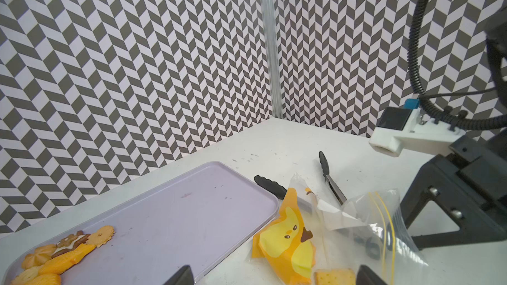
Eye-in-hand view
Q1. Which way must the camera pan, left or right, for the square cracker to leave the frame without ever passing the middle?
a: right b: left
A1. b: left

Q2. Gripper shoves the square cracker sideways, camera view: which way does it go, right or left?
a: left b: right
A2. b: right

